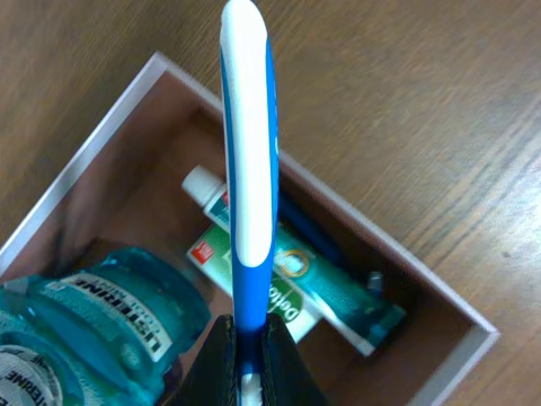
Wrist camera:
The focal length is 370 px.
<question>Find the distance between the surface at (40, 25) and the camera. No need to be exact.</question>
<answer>26 cm.</answer>
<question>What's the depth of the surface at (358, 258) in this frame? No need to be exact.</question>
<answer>24 cm.</answer>
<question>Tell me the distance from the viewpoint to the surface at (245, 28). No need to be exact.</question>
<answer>6 cm.</answer>
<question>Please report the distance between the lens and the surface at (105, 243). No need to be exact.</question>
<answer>25 cm.</answer>
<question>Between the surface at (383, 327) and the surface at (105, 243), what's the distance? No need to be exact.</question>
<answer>19 cm.</answer>
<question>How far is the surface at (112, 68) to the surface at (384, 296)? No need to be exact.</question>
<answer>24 cm.</answer>
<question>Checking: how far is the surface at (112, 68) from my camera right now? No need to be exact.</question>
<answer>26 cm.</answer>
